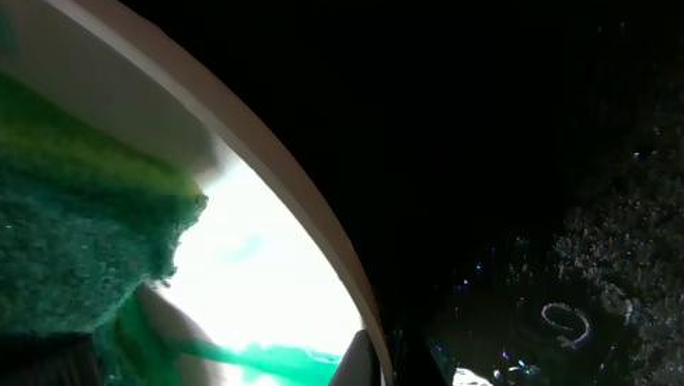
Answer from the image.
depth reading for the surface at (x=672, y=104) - 6.6 cm.
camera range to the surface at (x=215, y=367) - 12.3 cm.
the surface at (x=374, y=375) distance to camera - 7.4 cm.
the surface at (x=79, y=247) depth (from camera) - 10.4 cm.
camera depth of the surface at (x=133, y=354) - 12.5 cm.
